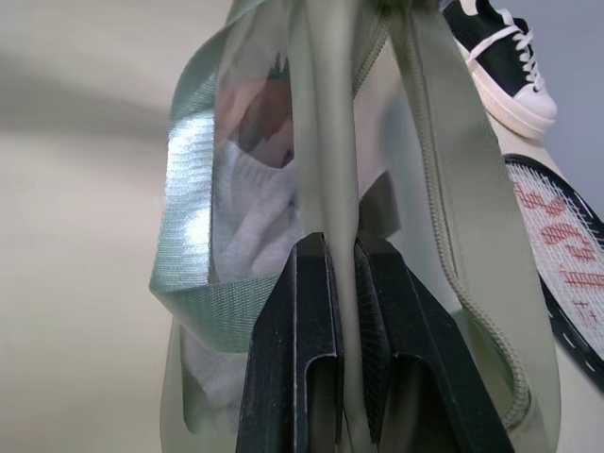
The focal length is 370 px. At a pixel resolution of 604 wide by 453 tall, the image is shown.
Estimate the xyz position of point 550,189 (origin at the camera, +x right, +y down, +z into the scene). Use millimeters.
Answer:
(363, -53, 534)

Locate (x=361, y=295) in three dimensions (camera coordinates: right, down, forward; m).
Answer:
(0.013, 0.014, 0.074)

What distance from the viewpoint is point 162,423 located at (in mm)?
177

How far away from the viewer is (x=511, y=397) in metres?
0.08

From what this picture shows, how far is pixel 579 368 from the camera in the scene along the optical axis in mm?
355

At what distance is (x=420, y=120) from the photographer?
0.10 meters

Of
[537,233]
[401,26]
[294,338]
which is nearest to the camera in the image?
[294,338]

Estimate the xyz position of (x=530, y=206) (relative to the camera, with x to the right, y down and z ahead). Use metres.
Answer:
(0.303, -0.026, 0.484)

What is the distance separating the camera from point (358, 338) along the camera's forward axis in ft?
0.24

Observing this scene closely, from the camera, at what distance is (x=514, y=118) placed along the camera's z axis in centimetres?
58.9

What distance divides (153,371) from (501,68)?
2.086 feet

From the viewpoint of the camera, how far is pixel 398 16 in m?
0.11

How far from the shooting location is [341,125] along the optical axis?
0.09 m

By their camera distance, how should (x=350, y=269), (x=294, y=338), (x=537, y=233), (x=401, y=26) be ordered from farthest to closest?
1. (x=537, y=233)
2. (x=401, y=26)
3. (x=350, y=269)
4. (x=294, y=338)

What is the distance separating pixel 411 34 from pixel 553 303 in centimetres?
37.6

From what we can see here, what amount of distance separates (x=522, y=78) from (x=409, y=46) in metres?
0.60

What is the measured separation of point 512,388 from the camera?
0.08 m

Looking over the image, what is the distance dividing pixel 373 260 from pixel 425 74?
6.0 cm

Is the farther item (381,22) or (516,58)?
(516,58)

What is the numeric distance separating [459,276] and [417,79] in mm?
55

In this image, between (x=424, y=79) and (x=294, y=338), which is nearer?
(x=294, y=338)

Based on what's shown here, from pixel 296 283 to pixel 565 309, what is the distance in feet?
1.41

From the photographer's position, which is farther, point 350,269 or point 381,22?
point 381,22
